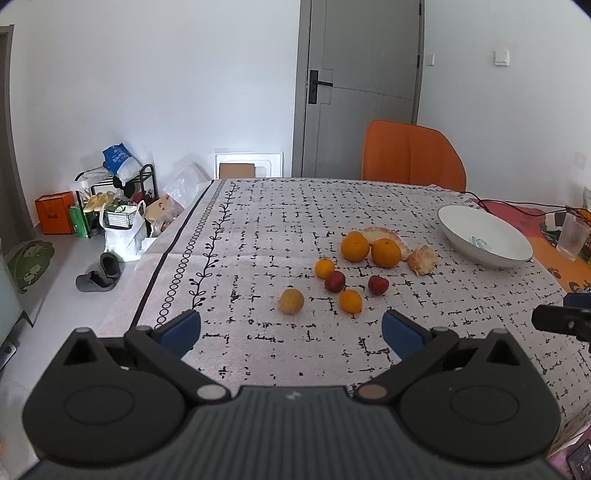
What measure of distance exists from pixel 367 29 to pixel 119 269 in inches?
89.06

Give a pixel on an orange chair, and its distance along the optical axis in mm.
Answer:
(412,157), 946 mm

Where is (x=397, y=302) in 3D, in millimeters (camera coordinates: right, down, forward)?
(123, 66, 304)

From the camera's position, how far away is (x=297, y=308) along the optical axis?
11.00 inches

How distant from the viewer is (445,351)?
74 mm

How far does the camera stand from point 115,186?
1.610 m

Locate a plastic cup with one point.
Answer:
(571,236)

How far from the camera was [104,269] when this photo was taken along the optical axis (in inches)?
55.70

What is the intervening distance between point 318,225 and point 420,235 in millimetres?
185

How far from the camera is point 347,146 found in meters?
1.799

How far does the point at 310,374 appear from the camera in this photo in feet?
0.725

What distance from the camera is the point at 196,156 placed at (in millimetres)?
1757

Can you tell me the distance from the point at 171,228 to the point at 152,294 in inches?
6.89

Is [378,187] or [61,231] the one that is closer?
[378,187]

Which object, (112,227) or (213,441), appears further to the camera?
(112,227)

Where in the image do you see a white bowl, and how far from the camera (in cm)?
(484,240), 44.3 cm

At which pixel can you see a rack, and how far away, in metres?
(79,199), 1.591 metres

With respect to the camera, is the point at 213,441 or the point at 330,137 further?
the point at 330,137

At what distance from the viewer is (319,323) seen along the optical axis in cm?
27.5

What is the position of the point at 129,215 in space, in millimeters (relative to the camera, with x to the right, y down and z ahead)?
(-1001, -191, 1460)

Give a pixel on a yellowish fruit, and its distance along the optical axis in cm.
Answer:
(291, 301), 27.7 cm

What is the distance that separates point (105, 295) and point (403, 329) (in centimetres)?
164.3
